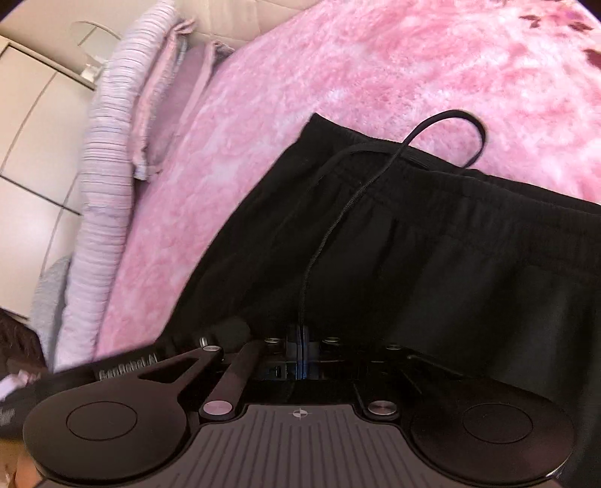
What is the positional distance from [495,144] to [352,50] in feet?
0.737

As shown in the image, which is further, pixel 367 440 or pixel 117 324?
pixel 117 324

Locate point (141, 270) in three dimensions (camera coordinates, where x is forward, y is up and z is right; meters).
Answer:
(0.422, -0.019, -0.264)

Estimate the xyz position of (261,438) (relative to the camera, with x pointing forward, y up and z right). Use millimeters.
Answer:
(48, -36, -7)

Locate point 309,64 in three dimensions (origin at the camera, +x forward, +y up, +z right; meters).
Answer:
(0.307, 0.261, 0.015)

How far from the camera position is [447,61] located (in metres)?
0.175

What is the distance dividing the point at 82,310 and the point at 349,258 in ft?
2.361

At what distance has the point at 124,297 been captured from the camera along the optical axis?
45.3 cm

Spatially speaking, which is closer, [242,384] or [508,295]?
[242,384]

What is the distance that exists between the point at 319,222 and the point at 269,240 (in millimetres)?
51

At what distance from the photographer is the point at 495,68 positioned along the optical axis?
0.467 ft

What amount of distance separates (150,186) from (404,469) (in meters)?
0.674

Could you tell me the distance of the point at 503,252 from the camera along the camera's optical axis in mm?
117

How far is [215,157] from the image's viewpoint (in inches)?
14.58

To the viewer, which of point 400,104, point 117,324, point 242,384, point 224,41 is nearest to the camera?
point 242,384

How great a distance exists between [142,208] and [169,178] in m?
0.126

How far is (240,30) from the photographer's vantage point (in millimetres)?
595

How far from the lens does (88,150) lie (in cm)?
51.2

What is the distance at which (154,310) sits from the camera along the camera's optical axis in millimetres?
343

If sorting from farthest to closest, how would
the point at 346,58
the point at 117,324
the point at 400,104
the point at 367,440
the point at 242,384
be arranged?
the point at 117,324 → the point at 346,58 → the point at 400,104 → the point at 242,384 → the point at 367,440

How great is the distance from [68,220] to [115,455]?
2.278m

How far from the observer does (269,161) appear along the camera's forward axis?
27.8 centimetres
